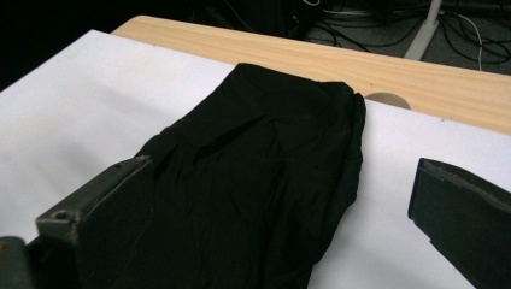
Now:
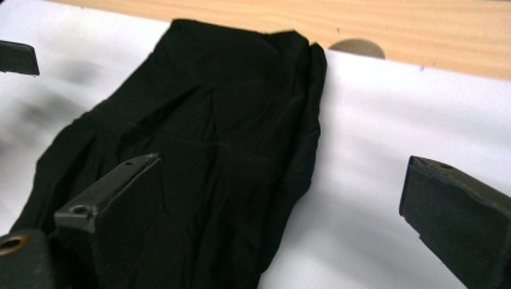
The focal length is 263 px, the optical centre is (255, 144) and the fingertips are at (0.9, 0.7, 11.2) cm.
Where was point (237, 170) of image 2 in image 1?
[302, 179]
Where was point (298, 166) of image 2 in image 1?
[346, 183]
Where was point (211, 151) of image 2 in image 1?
[277, 165]
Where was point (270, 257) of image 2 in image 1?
[323, 250]
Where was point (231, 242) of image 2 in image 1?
[297, 233]
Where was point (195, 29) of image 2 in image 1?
[258, 72]
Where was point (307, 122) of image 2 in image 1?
[353, 151]
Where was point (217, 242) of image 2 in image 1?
[286, 231]
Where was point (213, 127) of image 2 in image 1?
[278, 147]
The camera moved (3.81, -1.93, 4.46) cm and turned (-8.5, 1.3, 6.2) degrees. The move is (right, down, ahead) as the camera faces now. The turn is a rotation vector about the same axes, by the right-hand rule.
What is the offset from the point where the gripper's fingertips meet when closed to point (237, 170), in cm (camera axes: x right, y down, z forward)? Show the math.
Same point in image 1: (302, 179)
Lens distortion: small
Without the rotation = (302, 179) rotated by (8.5, -1.3, -6.2) degrees = (297, 135)
Disparity in x = 297 - 237 = 60 px
Pixels from centre = 297 - 255 = 42 px
Depth = (focal length × move right - pixels from centre × move ahead) / disparity = (263 × 3.81 - 42 × 4.46) / 60 = (1002.03 - 187.32) / 60 = 814.71 / 60 = 13.6 cm
Right of the camera = (x - centre x) × depth / focal length = (237 - 255) × 13.6 / 263 = -0.9 cm
Down from the camera = (y - centre y) × depth / focal length = (170 - 144) × 13.6 / 263 = 1.3 cm
Offset = (right, down, depth) - fingertips = (-0.9, 1.3, 13.6) - (0.9, 0.7, 11.2) = (-1.8, 0.6, 2.4) cm
Would the fingertips close on that exact spot? no
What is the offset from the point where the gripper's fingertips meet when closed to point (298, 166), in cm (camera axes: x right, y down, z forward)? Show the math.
Same point in image 1: (346, 183)
Lens distortion: small
Without the rotation = (346, 183) rotated by (8.5, -1.3, -6.2) degrees = (340, 134)
Disparity in x = 340 - 298 = 42 px
Pixels from centre = 340 - 255 = 85 px
Depth = (focal length × move right - pixels from centre × move ahead) / disparity = (263 × 3.81 - 85 × 4.46) / 42 = (1002.03 - 379.1) / 42 = 622.93 / 42 = 14.8 cm
Right of the camera = (x - centre x) × depth / focal length = (298 - 255) × 14.8 / 263 = 2.4 cm
Down from the camera = (y - centre y) × depth / focal length = (166 - 144) × 14.8 / 263 = 1.2 cm
Offset = (right, down, depth) - fingertips = (2.4, 1.2, 14.8) - (0.9, 0.7, 11.2) = (1.5, 0.5, 3.6) cm
Would the fingertips close on that exact spot? no
